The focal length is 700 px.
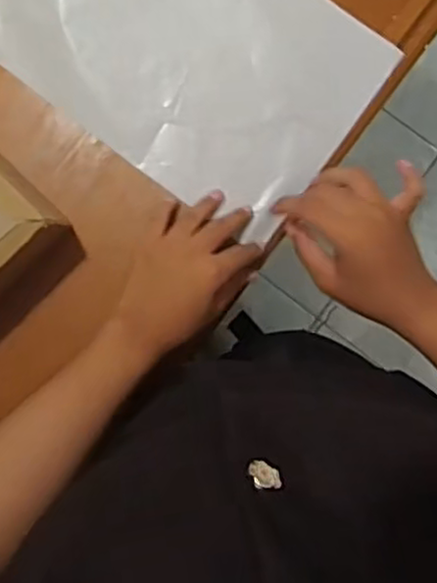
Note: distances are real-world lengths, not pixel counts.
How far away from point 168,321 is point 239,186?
14.1cm

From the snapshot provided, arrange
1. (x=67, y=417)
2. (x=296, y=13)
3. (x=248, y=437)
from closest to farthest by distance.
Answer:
(x=248, y=437) → (x=67, y=417) → (x=296, y=13)

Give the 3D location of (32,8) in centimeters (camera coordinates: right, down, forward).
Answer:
(-15.8, -23.9, 56.1)

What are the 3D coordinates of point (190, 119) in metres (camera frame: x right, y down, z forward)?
(-0.024, -0.147, 0.581)

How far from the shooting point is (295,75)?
574 mm

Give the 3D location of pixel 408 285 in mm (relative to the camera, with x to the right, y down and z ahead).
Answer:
(131, -5, 488)

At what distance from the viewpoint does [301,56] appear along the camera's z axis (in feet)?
1.873

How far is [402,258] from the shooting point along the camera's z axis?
0.493 metres

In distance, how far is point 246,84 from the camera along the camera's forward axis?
578 millimetres

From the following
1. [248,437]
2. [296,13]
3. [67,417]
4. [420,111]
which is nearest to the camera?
[248,437]

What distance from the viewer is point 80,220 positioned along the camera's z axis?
0.580 metres

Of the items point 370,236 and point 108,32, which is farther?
point 108,32

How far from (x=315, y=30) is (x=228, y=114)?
10.1cm

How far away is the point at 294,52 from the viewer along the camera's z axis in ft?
1.871

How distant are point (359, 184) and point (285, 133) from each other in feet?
0.363

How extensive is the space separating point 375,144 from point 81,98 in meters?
0.920

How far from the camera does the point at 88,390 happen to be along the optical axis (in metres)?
0.479

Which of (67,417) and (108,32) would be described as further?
(108,32)

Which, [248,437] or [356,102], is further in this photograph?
[356,102]

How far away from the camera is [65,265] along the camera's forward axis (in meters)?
0.586

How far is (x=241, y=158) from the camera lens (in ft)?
1.913

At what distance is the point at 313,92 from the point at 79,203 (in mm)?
218

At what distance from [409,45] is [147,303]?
313 mm
